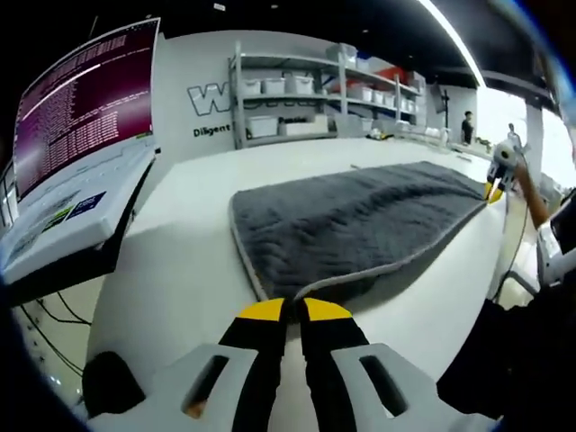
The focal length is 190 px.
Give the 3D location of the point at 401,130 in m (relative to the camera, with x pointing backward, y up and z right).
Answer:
(-1.280, 0.694, 0.906)

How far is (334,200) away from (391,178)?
0.669 feet

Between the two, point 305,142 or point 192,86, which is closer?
point 305,142

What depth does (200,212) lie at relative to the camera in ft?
1.025

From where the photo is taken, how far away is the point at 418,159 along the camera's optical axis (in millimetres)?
654

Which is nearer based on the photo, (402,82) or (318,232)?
(318,232)

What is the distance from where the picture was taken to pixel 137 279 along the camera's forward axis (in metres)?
0.162

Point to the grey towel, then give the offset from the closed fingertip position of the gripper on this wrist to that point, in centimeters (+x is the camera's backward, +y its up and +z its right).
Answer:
[360, 220], offset (-12.2, 4.4, 9.5)

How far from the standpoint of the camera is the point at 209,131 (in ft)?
7.626

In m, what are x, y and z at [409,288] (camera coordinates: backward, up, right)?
(-0.143, -0.067, 0.108)

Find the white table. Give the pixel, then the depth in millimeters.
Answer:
[181,271], 180 millimeters

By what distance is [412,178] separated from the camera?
39.8 centimetres

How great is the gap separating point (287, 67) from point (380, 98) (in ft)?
5.698

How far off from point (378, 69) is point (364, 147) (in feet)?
13.545

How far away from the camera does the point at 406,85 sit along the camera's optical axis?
357.5 centimetres

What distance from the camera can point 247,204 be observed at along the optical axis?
1.004ft

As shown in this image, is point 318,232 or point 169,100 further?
point 169,100

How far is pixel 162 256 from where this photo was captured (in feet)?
0.663

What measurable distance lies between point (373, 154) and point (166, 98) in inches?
103.76
